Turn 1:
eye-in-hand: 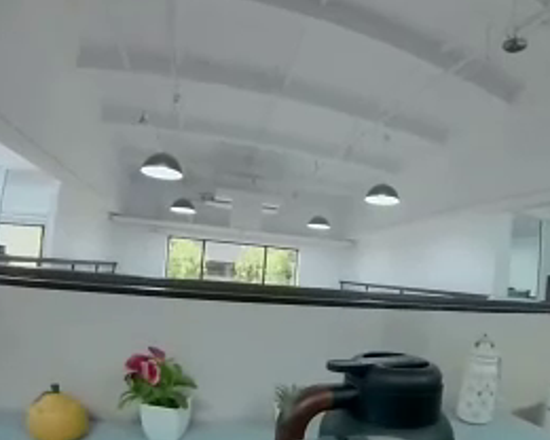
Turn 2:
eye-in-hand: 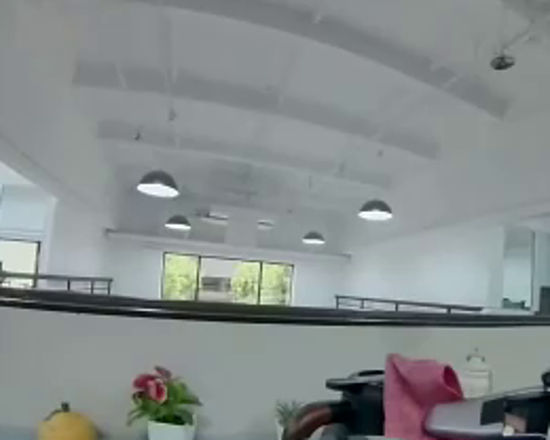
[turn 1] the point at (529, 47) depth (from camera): 2.6m
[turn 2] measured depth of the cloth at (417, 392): 0.2m
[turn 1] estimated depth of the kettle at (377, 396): 0.2m
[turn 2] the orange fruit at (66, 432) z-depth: 0.4m
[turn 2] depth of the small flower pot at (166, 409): 0.5m
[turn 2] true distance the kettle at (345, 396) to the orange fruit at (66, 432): 0.5m
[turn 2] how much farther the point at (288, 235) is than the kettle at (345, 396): 5.8m
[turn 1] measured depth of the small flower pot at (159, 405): 0.5m
